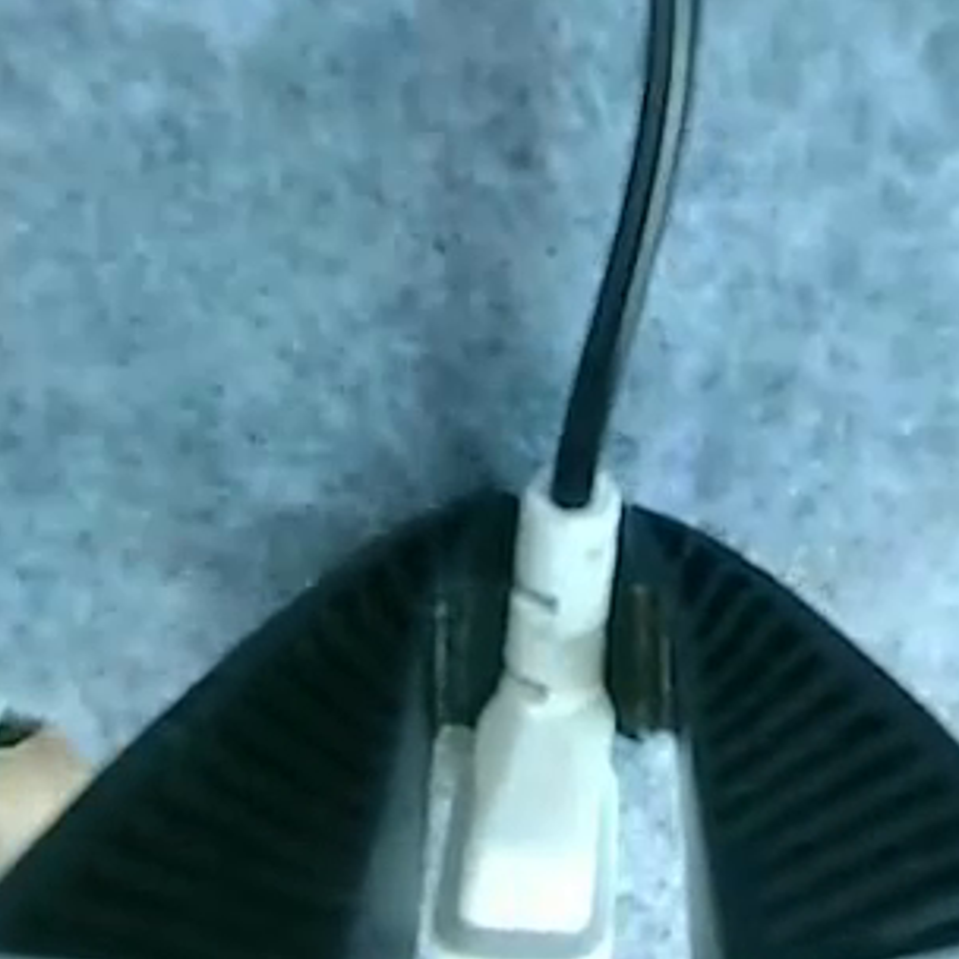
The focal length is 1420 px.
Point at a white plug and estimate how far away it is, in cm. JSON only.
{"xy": [528, 875], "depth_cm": 11.0}
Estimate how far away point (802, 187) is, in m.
0.103
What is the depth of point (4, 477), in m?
0.115
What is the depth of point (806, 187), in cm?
10.3
